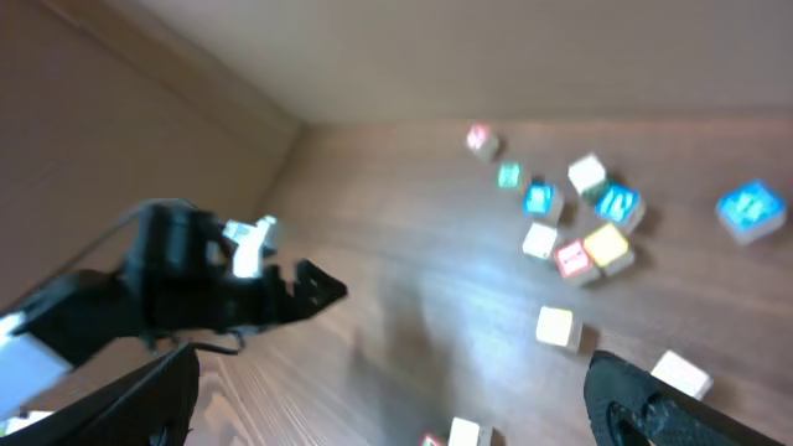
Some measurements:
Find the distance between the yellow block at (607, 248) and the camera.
0.377 meters
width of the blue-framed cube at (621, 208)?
0.042 meters
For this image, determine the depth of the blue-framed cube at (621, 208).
0.383 meters
